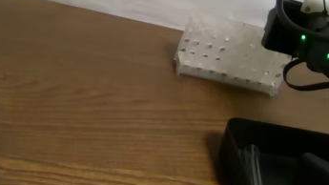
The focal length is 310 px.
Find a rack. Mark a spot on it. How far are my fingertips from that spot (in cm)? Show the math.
Where the fingertips would meet: pixel (141, 172), depth: about 9.6 cm
Rack: pixel (224, 56), depth: about 50.4 cm
Forward = object depth - fingertip depth = 50.4 - 9.6 = 40.8 cm
Right of the fingertips: about 13.8 cm
Down from the fingertips: about -3.8 cm
Total distance = sqrt(forward^2 + right^2 + down^2) = sqrt(40.8^2 + 13.8^2 + (-3.8)^2) = 43.2 cm
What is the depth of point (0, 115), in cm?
33.5
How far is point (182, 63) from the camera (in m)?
0.508
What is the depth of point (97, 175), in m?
0.303
